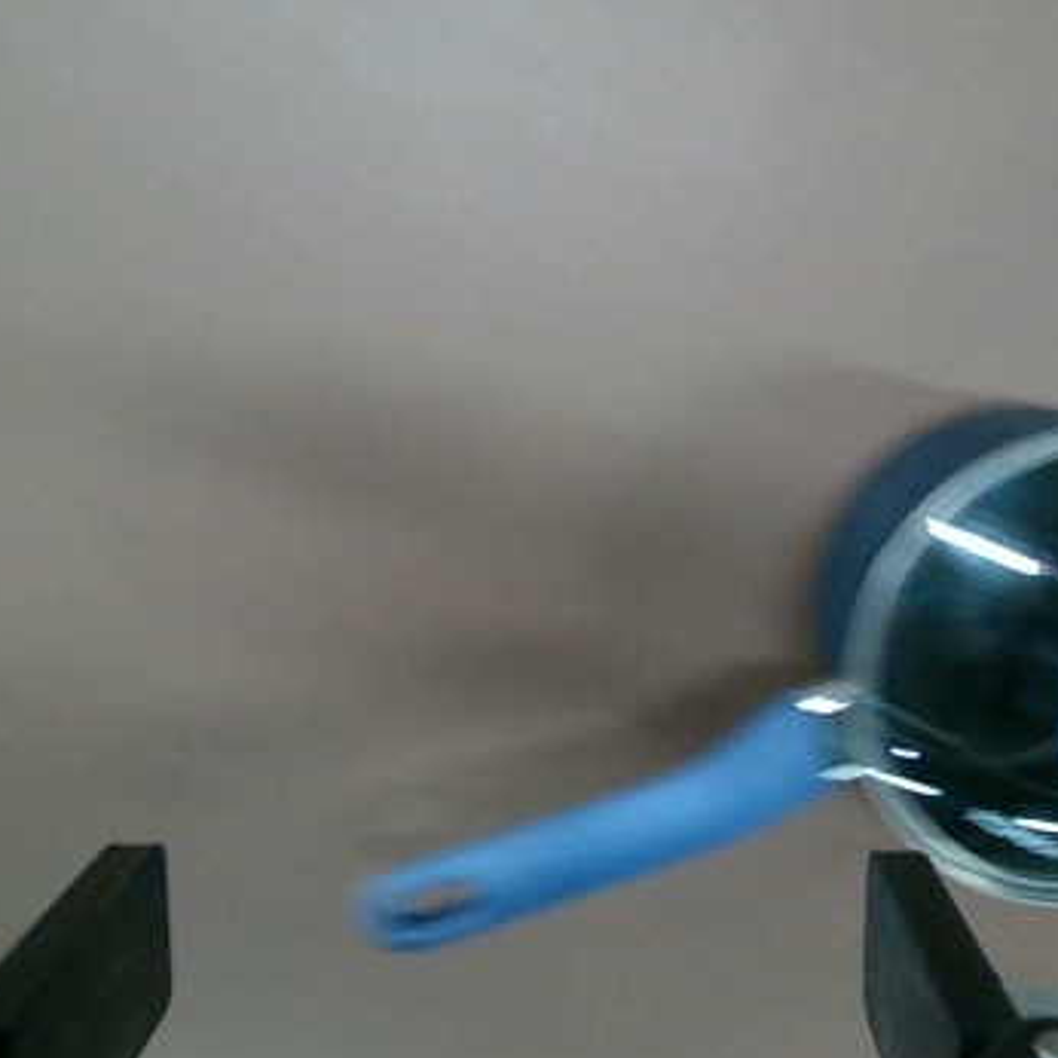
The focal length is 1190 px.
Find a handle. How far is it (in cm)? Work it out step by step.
Location: (591, 830)
Edges: (374, 940), (826, 738)
Size in pixels = √((826 - 374)² + (940 - 738)²) = 495 px
Actual size ≈ 16.4 cm
Depth = focal length × actual size / size in pixels = 1190 × 16.4 / 495 = 39.4 cm
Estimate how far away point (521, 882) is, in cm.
38.9
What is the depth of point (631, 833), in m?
0.390
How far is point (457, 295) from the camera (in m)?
0.450
